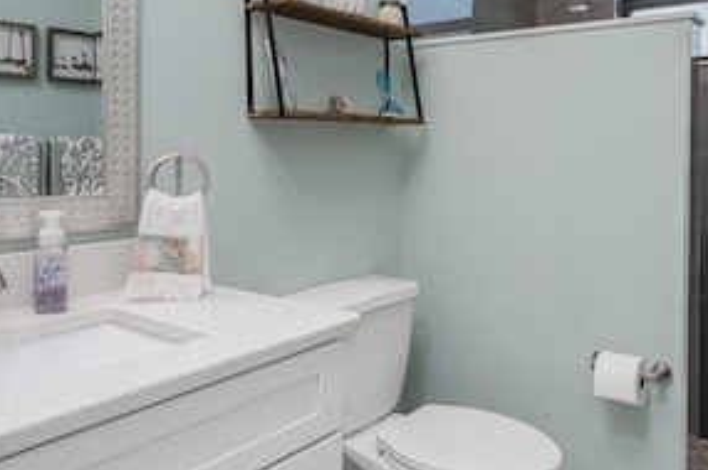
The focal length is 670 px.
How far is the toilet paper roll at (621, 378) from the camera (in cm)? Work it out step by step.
Endpoints: (618, 352), (618, 403)
Physical size ≈ 13.2 cm
Apparent size = 403 - 352 = 51 px
Depth = focal length × physical size / apparent size = 670 × 13.2 / 51 = 173.4 cm
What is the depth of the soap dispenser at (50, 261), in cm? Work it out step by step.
Endpoints: (51, 208), (50, 314)
Physical size ≈ 19.2 cm
Apparent size = √((51 - 50)² + (314 - 208)²) = 106 px
Depth = focal length × physical size / apparent size = 670 × 19.2 / 106 = 121.4 cm
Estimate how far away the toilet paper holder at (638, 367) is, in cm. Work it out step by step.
Endpoints: (590, 359), (672, 377)
Physical size ≈ 21.3 cm
Apparent size = √((672 - 590)² + (377 - 359)²) = 84 px
Depth = focal length × physical size / apparent size = 670 × 21.3 / 84 = 169.9 cm
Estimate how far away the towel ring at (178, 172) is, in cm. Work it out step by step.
Endpoints: (147, 172), (211, 179)
Physical size ≈ 14.4 cm
Apparent size = √((211 - 147)² + (179 - 172)²) = 64 px
Depth = focal length × physical size / apparent size = 670 × 14.4 / 64 = 150.8 cm
